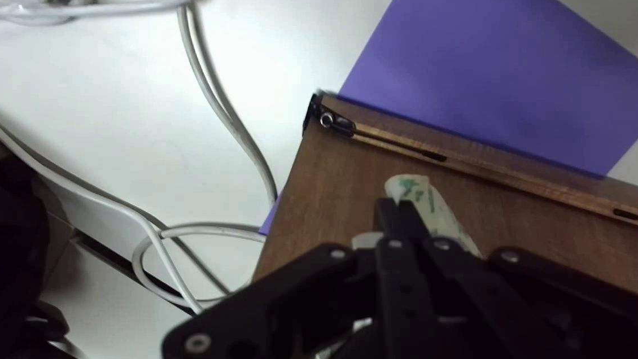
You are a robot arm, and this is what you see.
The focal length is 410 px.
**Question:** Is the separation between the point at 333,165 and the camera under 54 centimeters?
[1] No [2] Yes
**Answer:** 2

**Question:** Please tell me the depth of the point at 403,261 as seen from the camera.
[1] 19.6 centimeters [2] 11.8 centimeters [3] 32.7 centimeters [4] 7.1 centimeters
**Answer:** 2

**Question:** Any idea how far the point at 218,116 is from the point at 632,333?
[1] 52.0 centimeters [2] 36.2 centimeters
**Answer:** 2

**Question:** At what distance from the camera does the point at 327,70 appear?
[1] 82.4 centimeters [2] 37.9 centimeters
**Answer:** 2

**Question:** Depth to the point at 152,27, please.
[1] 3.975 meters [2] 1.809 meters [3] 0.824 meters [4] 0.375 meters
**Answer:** 4

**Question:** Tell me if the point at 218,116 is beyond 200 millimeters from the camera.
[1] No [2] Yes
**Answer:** 2

